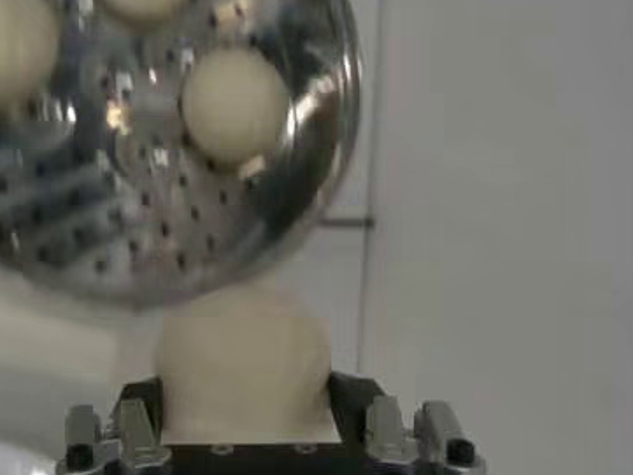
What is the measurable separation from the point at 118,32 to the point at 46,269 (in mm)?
159

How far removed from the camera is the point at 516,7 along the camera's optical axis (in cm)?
57.3

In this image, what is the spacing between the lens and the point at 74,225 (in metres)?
0.33

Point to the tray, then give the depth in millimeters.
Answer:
(85,205), 338 millimeters

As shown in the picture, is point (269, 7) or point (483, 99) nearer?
point (269, 7)

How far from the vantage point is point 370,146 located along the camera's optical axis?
680 mm

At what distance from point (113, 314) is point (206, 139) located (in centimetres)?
14.3

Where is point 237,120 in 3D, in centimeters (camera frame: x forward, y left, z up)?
(37.2, 5.2, 7.6)

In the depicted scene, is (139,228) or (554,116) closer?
(139,228)

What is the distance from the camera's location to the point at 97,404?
1.510 ft

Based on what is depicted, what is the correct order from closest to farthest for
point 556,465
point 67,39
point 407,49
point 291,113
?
point 67,39, point 291,113, point 556,465, point 407,49

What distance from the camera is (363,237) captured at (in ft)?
2.11

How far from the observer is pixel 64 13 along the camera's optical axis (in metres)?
0.34

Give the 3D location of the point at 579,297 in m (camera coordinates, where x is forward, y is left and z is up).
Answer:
(0.468, -0.195, -0.045)

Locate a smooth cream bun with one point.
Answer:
[242,363]

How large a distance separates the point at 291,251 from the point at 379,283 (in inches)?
11.89

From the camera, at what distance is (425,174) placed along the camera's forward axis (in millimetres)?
616

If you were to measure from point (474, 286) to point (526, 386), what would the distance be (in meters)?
0.10

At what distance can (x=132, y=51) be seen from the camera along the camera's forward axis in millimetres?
366
